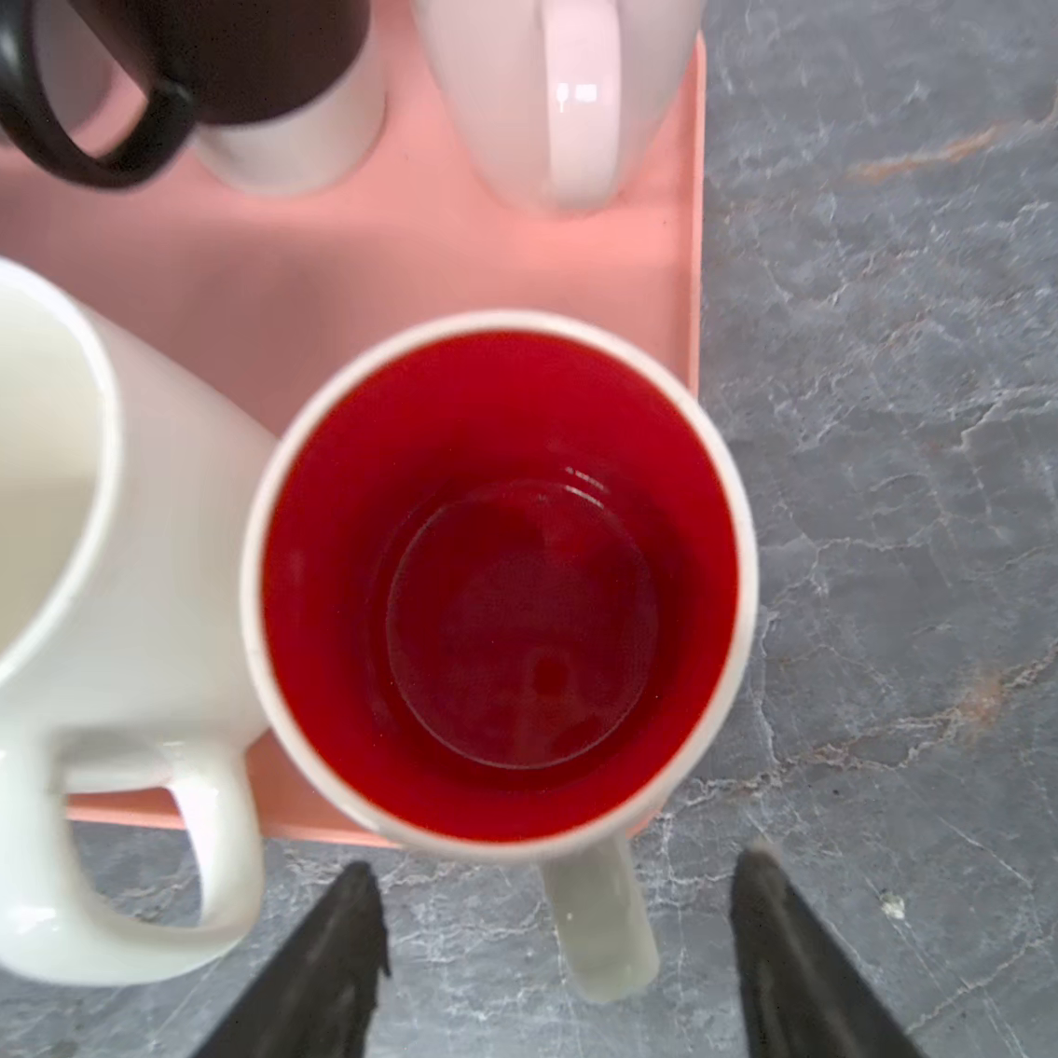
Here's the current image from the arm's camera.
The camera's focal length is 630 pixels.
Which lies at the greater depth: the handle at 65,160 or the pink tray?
the pink tray
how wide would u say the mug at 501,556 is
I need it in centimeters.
roughly 8.1 cm
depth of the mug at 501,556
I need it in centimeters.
roughly 17.8 cm
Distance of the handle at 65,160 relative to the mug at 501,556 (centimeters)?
roughly 13.4 cm
